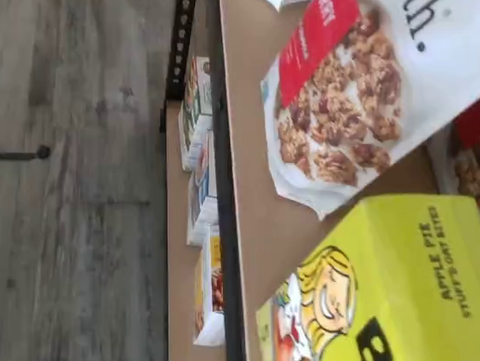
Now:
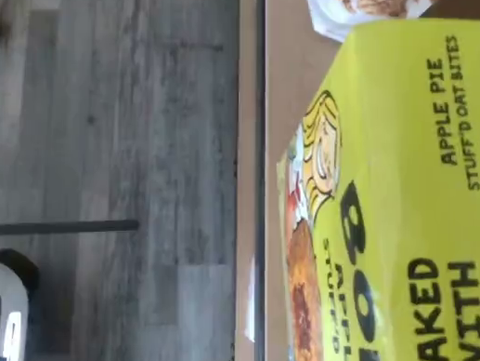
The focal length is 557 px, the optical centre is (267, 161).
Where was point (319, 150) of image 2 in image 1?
[324, 294]
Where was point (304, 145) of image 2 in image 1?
[302, 292]
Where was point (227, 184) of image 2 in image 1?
[156, 343]
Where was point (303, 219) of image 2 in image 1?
[303, 358]
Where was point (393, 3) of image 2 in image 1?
[345, 173]
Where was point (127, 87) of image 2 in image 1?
[51, 247]
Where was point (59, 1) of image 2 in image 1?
out of view
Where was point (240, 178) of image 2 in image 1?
[172, 334]
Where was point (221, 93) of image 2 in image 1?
[148, 248]
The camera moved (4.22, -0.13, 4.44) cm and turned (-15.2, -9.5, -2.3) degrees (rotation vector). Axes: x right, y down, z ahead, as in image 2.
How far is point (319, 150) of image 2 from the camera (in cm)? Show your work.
Match in image 1: (324, 294)
Lens distortion: small
With the camera's turn undone = (324, 294) rotated by (15.2, 9.5, 2.3) degrees = (415, 149)
Parallax in x = 415 - 319 = 96 px
Pixels from centre = 415 - 267 = 148 px
Depth = (focal length · move right - pixels from centre · move ahead) / parallax = (557 · 4.22 - 148 · 4.44) / 96 = (2350.54 - 657.12) / 96 = 1693.42 / 96 = 17.6 cm
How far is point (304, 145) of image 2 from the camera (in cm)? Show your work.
Match in image 1: (302, 292)
Lens distortion: small
With the camera's turn undone = (302, 292) rotated by (15.2, 9.5, 2.3) degrees = (392, 146)
Parallax in x = 392 - 304 = 88 px
Pixels from centre = 392 - 267 = 125 px
Depth = (focal length · move right - pixels from centre · move ahead) / parallax = (557 · 4.22 - 125 · 4.44) / 88 = (2350.54 - 555) / 88 = 1795.54 / 88 = 20.4 cm
